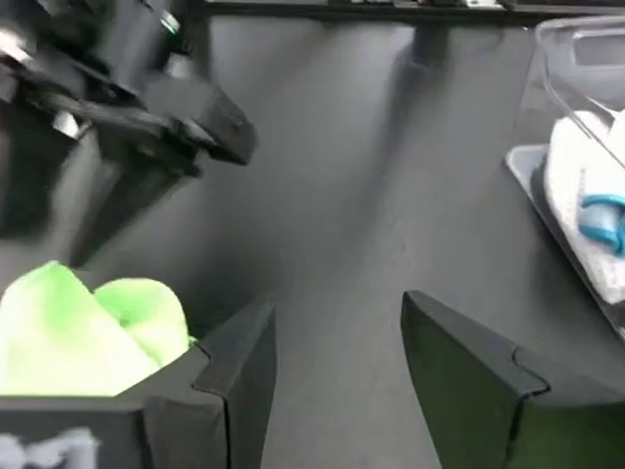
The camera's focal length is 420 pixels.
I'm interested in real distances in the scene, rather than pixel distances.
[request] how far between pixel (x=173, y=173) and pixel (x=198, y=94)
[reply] 0.062 metres.
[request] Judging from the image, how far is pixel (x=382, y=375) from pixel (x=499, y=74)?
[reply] 0.385 metres.
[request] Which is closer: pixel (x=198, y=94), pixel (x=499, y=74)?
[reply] Pixel (x=198, y=94).
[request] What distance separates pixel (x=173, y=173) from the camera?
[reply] 0.226 metres.
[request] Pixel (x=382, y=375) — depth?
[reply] 0.241 metres.
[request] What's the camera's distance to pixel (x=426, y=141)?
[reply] 0.391 metres.
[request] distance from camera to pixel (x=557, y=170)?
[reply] 0.318 metres.
